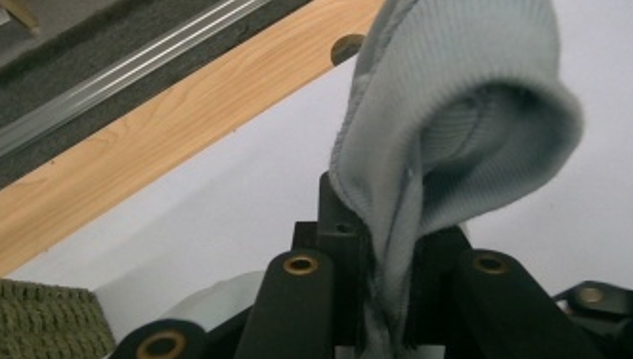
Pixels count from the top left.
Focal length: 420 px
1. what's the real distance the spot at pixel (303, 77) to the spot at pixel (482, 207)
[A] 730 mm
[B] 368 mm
B
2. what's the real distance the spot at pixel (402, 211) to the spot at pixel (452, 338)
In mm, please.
24 mm
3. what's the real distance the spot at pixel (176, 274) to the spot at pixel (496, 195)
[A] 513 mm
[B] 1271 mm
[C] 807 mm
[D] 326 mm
D
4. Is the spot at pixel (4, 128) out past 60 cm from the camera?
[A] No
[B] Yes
B
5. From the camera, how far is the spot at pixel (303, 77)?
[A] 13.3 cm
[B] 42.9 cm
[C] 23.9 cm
B
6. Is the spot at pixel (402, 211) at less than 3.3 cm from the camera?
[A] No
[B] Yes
A
